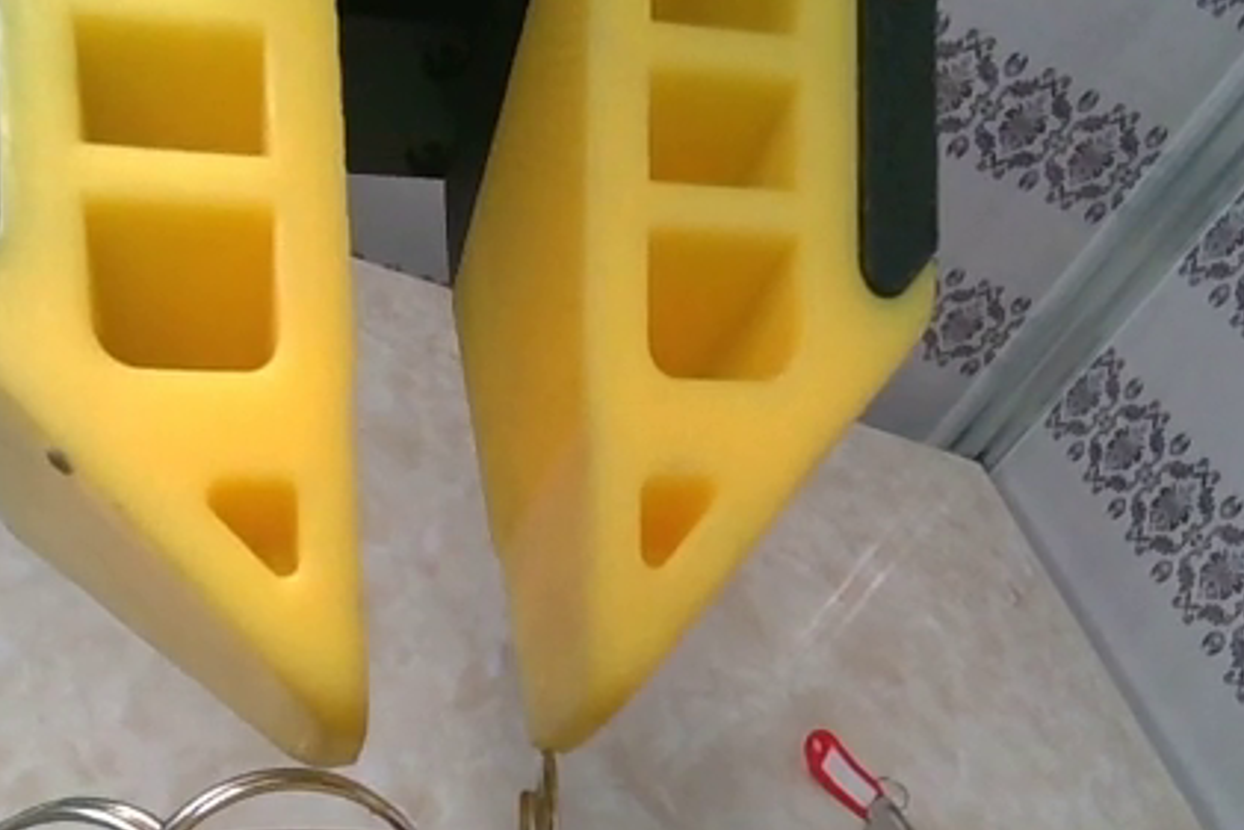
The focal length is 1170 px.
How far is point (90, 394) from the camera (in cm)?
6.6
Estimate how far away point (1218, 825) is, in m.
0.635
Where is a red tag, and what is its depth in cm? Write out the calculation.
Pixel: (834, 769)
Opposite edges: (805, 739), (870, 803)
Apparent size = √((870 - 805)² + (803 - 739)²) = 91 px
Actual size ≈ 4.1 cm
Distance = focal length × actual size / apparent size = 1170 × 4.1 / 91 = 52.7 cm
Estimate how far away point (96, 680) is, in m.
0.383
